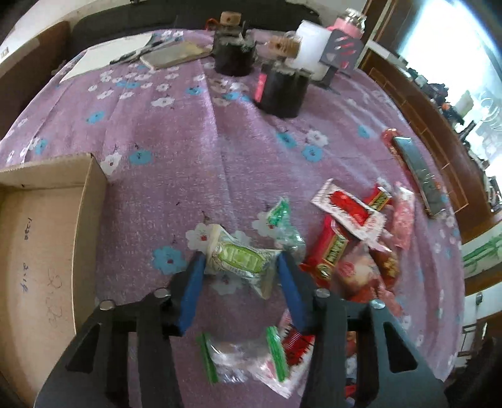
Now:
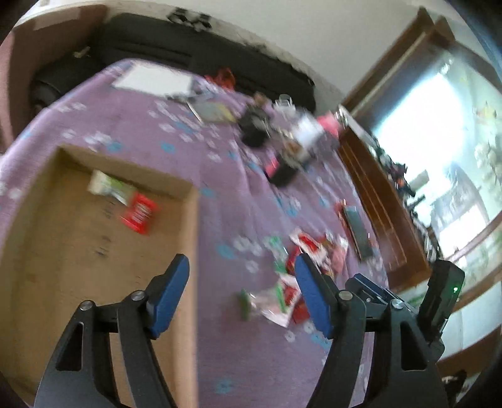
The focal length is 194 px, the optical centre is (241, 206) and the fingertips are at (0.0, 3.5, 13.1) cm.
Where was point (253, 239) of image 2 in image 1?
[231, 223]
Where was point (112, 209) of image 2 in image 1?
[30, 227]
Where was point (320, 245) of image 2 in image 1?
[372, 207]
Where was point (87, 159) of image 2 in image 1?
[5, 177]
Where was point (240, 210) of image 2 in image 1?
[202, 173]
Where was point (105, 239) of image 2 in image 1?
[24, 267]
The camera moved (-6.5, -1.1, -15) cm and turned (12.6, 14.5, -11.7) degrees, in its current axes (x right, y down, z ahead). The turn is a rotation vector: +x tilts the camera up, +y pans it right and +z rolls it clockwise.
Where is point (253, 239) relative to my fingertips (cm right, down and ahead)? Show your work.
Same point in image 1: (231, 223)
Lens distortion: small
Without the rotation = (231, 223) rotated by (-12.6, -14.5, 11.7) degrees = (170, 261)
Parallax in x = 170 - 253 = -83 px
Pixels from centre = 170 - 241 = -71 px
Depth = (focal length * move right - pixels from centre * move ahead) / parallax = (194 * (-6.5) - (-71) * (-15)) / (-83) = (-1261 - 1065) / (-83) = -2326 / (-83) = 28.0 cm
Right of the camera: about 1.8 cm
Down from the camera: about 4.9 cm
From the fingertips = (right, down, depth) - fingertips = (1.8, 4.9, 28.0) - (0.0, 3.5, 13.1) = (1.8, 1.4, 14.9) cm
Would the fingertips close on that exact spot? no
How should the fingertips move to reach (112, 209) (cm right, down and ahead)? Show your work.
Same point in image 1: (30, 227)
Lens distortion: too large to triangulate
Depth by eye: about 18.9 cm
Right of the camera: about -14.9 cm
Down from the camera: about 0.4 cm
From the fingertips = (right, down, depth) - fingertips = (-14.9, 0.4, 18.9) - (0.0, 3.5, 13.1) = (-14.9, -3.1, 5.8) cm
Would the fingertips close on that exact spot? no
